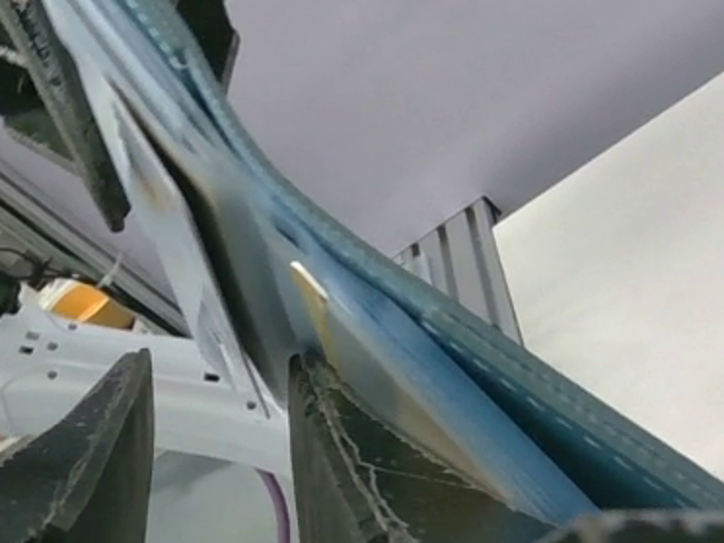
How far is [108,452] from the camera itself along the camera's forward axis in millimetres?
93

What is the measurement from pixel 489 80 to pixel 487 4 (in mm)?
62

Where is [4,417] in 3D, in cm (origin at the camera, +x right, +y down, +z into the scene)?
(-19.2, 7.9, 43.0)

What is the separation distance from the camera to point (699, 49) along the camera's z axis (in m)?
0.67

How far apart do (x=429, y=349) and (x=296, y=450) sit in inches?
1.48

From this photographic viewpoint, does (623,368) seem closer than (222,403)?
No

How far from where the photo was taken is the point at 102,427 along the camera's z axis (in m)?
0.10

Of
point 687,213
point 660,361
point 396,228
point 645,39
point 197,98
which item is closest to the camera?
point 197,98

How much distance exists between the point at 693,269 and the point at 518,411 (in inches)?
18.99

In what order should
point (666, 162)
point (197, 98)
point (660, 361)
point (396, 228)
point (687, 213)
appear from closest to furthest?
1. point (197, 98)
2. point (660, 361)
3. point (687, 213)
4. point (666, 162)
5. point (396, 228)

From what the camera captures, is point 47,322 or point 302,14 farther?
point 302,14

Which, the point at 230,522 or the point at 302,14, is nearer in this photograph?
the point at 302,14

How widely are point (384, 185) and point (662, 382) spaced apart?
30.9 cm

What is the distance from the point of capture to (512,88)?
689 mm

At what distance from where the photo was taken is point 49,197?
72.4 centimetres

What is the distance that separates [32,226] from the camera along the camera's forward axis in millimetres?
732

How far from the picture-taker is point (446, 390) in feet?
0.34

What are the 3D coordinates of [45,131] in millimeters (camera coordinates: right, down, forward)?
(-73, -32, 185)

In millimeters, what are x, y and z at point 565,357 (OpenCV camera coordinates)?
(129, 56, 575)

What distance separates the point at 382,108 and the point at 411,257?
0.14 m

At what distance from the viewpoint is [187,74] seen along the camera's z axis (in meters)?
0.10

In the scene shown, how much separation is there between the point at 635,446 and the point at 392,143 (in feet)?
2.05

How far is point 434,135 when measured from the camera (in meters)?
0.71
